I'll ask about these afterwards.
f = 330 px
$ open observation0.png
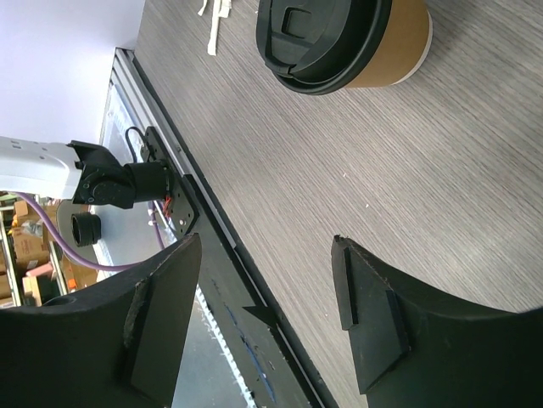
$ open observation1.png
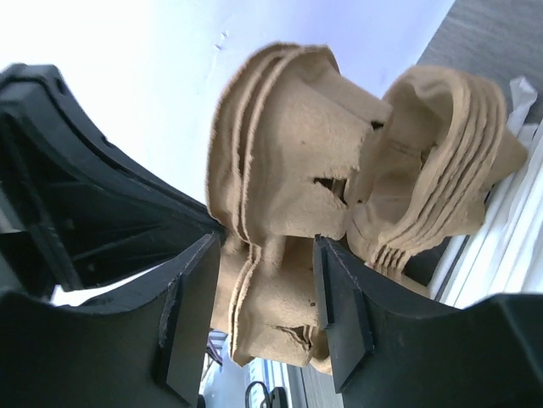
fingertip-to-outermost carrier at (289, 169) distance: 3.7 centimetres
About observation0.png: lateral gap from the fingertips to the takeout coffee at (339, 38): Right 3.6 centimetres
